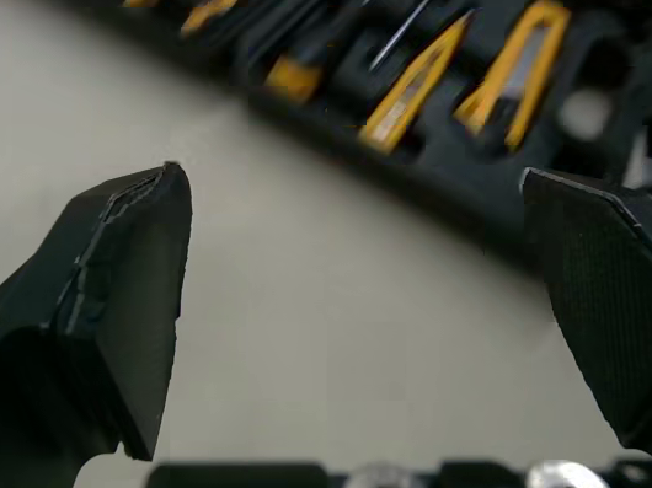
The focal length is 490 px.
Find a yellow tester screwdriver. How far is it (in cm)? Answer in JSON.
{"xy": [396, 112], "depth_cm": 22.6}
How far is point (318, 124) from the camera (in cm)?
21.9
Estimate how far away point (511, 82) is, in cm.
25.0
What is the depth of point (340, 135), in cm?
21.7
